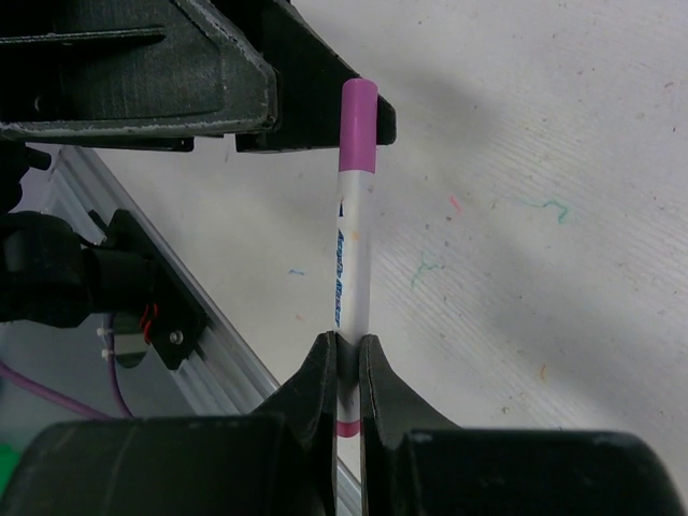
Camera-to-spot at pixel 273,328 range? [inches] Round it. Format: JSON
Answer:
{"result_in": 14}
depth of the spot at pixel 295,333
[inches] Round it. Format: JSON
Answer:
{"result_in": 13}
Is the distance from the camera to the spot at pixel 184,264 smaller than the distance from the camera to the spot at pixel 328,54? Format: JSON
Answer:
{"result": false}
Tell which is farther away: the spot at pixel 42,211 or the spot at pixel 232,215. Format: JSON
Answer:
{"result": "spot at pixel 42,211"}
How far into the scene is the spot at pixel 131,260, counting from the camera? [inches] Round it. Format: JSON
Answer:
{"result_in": 16}
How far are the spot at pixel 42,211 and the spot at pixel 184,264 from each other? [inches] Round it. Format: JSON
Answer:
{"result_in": 14}
